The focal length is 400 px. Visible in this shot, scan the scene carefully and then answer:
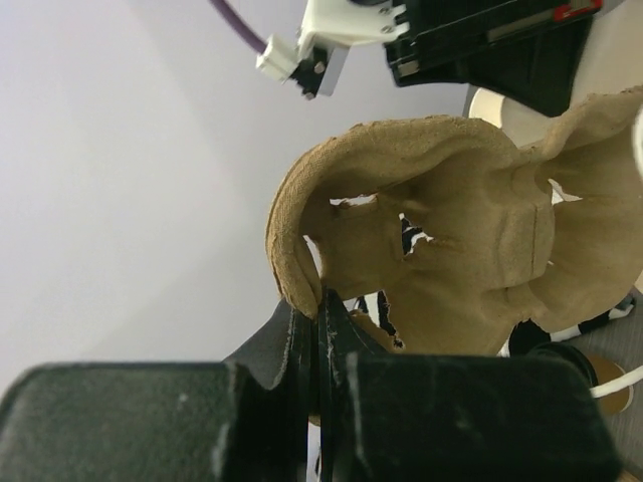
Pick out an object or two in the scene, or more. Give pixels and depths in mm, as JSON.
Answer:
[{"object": "brown pulp cup carrier", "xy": [471, 221], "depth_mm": 147}]

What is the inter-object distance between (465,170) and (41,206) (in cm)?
66.9

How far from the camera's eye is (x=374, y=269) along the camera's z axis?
15.6cm

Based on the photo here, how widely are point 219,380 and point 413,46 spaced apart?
203 millimetres

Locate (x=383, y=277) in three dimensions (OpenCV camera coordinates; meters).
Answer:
(0.024, 0.014, 0.159)

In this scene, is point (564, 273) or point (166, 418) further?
point (564, 273)

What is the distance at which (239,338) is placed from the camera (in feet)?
2.407

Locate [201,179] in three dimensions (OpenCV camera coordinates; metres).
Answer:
(-0.207, -0.110, 0.676)

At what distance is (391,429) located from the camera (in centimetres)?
3.0

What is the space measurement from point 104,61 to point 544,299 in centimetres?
68.3

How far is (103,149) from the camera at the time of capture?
0.618 meters

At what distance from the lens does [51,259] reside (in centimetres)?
61.5

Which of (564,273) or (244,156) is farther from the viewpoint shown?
(244,156)

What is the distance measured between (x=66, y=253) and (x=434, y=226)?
64.8 centimetres

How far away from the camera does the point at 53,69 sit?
1.905 ft

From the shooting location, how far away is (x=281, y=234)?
108 millimetres

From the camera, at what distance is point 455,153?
12.5 centimetres

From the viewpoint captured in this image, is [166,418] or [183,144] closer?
[166,418]
